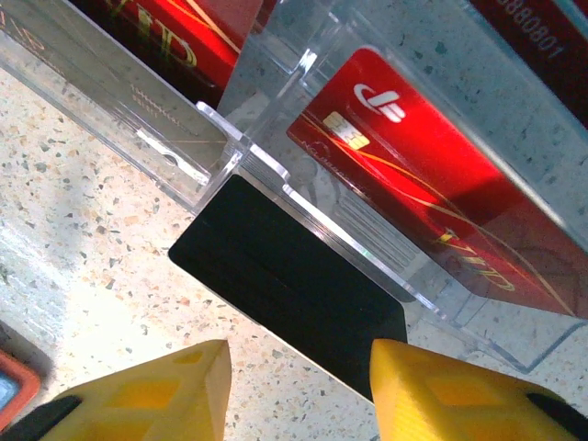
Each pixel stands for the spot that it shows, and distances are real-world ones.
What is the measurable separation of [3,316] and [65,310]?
22 millimetres

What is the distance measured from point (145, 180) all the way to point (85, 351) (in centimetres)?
7.2

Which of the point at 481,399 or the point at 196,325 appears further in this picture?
the point at 196,325

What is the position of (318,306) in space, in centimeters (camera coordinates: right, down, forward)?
(0.7, 2.5, 11.2)

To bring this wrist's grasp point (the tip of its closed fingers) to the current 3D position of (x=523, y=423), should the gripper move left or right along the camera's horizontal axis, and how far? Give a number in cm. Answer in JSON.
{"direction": "right", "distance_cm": 3.4}

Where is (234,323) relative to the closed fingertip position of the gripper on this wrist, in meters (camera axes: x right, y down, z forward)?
(-0.026, 0.005, 0.050)

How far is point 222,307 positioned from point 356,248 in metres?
0.057

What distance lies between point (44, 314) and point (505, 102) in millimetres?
191

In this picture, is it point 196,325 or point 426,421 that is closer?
point 426,421

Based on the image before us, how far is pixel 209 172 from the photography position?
127 millimetres

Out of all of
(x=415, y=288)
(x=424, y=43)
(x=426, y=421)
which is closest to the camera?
(x=426, y=421)

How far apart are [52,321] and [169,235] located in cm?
5.6

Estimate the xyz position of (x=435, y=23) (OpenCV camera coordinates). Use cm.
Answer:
(5.0, -7.1, 12.6)

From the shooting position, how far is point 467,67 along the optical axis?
5.06 inches

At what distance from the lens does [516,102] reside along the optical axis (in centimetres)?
13.4

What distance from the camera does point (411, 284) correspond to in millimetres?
146

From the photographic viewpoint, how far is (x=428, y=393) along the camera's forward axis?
64mm

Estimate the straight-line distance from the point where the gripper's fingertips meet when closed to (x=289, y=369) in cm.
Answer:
6.3

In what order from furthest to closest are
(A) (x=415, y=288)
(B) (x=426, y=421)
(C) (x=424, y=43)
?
(A) (x=415, y=288) > (C) (x=424, y=43) > (B) (x=426, y=421)

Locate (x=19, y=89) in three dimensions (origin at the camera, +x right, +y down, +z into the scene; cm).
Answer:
(-9.3, -4.5, 12.0)

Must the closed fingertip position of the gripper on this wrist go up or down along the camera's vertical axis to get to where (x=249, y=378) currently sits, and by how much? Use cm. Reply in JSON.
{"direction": "down", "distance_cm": 2.9}

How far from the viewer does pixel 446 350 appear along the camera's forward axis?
15.6cm

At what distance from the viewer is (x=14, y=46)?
0.386 feet

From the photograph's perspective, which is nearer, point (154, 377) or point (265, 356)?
point (154, 377)

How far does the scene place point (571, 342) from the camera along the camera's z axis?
0.532ft

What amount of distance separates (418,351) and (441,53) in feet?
0.338

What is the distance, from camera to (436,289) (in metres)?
0.149
